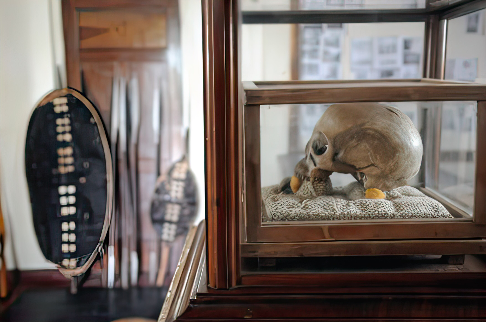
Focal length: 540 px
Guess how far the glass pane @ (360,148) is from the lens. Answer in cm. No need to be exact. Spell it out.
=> Eighty-two centimetres.
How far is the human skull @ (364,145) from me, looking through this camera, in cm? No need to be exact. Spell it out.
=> Eighty-two centimetres.
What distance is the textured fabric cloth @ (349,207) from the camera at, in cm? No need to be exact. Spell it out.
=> Eighty-three centimetres.
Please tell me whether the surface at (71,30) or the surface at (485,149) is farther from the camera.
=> The surface at (71,30).
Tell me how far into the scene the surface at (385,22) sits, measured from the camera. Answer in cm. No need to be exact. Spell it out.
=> Eighty-five centimetres.
